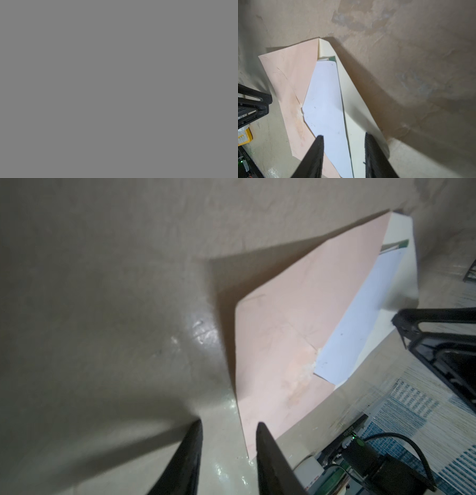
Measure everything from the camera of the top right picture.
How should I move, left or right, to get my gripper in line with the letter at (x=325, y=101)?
left
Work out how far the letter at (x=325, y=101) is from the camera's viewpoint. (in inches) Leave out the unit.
5.3
